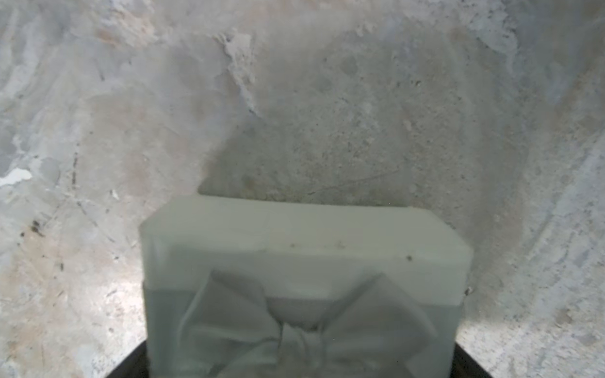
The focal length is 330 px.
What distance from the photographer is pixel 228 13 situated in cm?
9.8

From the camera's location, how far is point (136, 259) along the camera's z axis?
113 millimetres

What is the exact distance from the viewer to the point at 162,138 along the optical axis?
10.5cm

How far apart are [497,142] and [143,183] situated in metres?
0.12

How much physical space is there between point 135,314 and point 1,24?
0.318 ft

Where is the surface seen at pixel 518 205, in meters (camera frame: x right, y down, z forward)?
(0.074, 0.005, 0.116)

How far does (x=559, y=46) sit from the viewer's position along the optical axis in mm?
105

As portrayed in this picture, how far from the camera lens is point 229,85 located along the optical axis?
10.2 centimetres

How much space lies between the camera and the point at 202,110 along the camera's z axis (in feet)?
0.34

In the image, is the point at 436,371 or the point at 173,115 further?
the point at 173,115

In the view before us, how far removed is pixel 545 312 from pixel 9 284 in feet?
0.63

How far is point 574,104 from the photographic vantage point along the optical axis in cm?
10.9

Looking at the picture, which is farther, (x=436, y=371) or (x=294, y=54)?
(x=294, y=54)

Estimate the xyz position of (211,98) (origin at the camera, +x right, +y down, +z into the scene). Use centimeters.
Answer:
(-2.9, -2.7, 10.3)

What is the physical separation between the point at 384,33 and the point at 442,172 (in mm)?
47

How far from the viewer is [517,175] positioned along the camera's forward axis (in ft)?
0.37

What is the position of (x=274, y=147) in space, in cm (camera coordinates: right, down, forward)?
(-0.9, -1.3, 10.7)

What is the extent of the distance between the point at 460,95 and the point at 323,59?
0.150 ft

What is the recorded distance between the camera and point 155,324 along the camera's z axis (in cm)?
7.3
